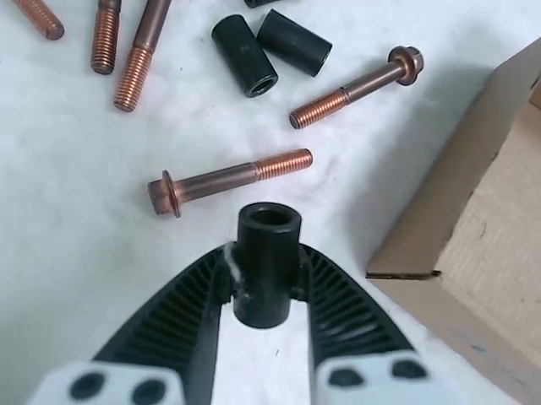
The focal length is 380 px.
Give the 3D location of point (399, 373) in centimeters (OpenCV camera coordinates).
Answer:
(2.4, 3.4, 7.7)

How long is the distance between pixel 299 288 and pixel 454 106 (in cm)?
15.8

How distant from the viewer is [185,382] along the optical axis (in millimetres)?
78

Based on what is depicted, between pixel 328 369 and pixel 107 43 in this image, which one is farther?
pixel 107 43

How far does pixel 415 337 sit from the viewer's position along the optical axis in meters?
0.19

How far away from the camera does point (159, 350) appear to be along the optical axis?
0.09 meters

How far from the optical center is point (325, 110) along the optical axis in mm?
185

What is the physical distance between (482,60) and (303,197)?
14.5cm

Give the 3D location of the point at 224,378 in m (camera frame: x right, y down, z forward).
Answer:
(-0.022, 0.074, 0.161)

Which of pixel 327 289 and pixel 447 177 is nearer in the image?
pixel 327 289

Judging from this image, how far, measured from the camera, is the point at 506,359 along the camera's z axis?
0.15 metres

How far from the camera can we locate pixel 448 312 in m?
0.15

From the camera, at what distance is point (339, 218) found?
18.6 cm

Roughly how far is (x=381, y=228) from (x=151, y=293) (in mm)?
112

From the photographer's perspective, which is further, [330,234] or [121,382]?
[330,234]

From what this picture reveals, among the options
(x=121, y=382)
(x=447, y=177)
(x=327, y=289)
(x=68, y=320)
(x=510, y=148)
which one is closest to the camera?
(x=121, y=382)

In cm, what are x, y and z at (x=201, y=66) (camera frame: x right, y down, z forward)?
(-3.7, -6.6, 18.4)

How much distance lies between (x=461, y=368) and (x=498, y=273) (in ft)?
0.17

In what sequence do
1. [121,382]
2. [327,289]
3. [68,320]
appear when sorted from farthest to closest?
[68,320] > [327,289] > [121,382]

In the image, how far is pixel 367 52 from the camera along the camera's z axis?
209mm

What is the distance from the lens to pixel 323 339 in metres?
0.09

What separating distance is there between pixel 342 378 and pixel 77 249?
12.7 cm
